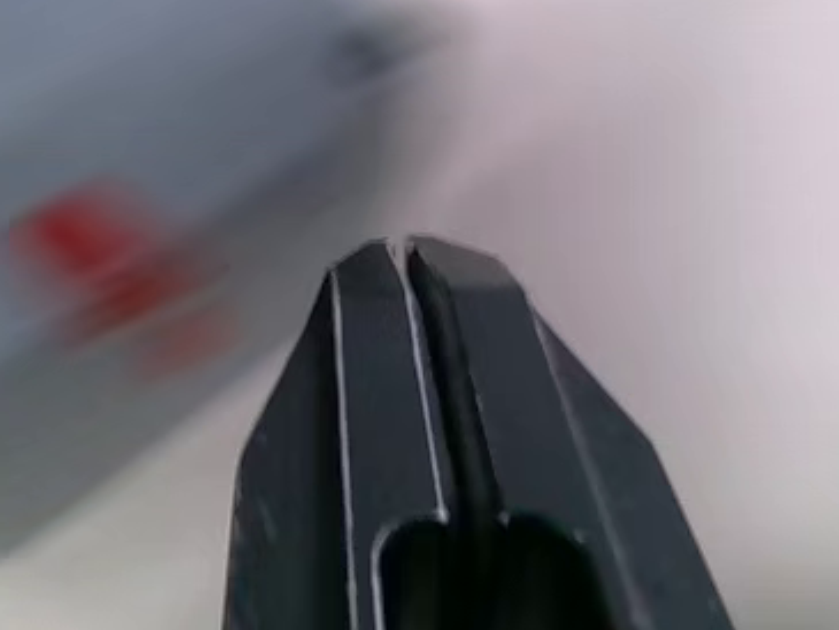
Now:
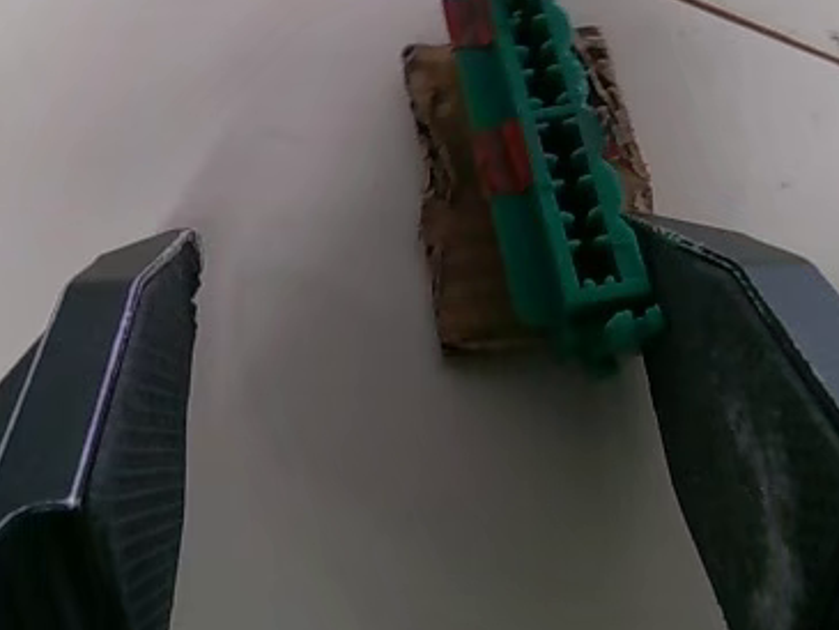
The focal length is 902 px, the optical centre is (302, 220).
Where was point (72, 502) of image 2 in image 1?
on the gripper
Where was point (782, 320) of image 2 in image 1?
on the gripper
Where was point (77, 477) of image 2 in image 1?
on the gripper
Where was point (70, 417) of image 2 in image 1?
on the gripper
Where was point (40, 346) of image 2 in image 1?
on the gripper
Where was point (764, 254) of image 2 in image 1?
on the gripper
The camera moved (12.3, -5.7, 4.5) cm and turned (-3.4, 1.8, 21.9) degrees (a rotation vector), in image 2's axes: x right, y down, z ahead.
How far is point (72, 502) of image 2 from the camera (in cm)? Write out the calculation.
Match in image 1: it moves with the camera, so can't triangulate
Depth: about 6.0 cm
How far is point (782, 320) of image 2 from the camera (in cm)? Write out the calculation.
Match in image 1: it moves with the camera, so can't triangulate
Depth: about 6.9 cm
